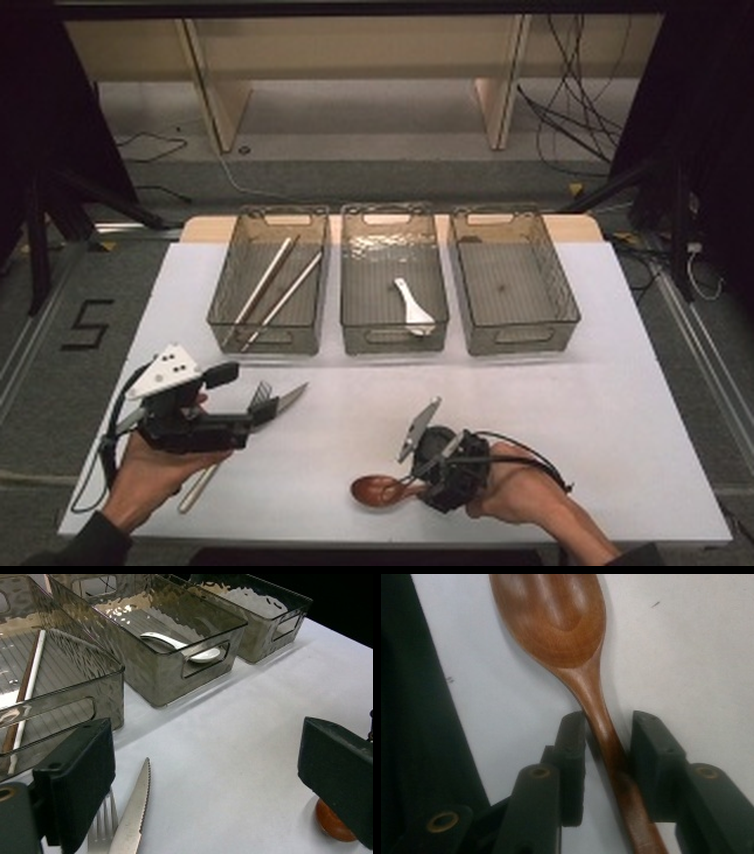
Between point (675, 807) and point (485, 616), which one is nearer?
point (675, 807)

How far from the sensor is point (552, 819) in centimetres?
5.1

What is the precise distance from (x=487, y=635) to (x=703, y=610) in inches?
3.81

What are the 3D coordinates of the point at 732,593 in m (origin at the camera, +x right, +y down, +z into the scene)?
(0.072, -0.053, 0.106)

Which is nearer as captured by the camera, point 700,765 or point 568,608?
point 700,765

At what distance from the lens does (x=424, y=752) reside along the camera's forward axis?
12.5 centimetres

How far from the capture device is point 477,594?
11.8 centimetres

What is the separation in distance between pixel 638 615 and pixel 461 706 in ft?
0.295

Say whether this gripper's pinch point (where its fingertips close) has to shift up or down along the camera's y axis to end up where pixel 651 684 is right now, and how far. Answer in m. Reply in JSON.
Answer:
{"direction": "up", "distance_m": 0.020}

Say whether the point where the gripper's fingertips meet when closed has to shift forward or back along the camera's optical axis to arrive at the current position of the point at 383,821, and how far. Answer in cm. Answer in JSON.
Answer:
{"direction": "forward", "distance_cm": 2.8}

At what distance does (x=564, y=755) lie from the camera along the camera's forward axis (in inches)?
2.73

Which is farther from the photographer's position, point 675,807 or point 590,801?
point 590,801

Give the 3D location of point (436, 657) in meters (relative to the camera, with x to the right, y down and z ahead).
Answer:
(-0.060, -0.026, 0.122)

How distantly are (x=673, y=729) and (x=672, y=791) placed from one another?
46 mm

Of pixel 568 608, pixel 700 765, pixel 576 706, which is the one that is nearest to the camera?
pixel 700 765

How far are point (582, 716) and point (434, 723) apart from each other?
75 millimetres

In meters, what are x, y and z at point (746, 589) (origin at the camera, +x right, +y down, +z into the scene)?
(0.078, -0.055, 0.105)

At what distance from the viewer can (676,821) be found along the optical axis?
0.227ft

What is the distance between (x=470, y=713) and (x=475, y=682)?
0.014 metres

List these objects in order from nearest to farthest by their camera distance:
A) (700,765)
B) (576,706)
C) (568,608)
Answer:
(700,765)
(568,608)
(576,706)

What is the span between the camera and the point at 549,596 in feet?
0.289

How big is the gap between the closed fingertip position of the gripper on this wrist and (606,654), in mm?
33

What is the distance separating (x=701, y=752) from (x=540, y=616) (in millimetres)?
87

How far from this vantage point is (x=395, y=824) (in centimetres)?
14.1

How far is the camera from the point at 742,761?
0.105m

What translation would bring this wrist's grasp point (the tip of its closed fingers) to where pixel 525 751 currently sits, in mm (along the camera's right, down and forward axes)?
(-36, 10, 4)

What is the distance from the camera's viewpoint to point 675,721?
108mm
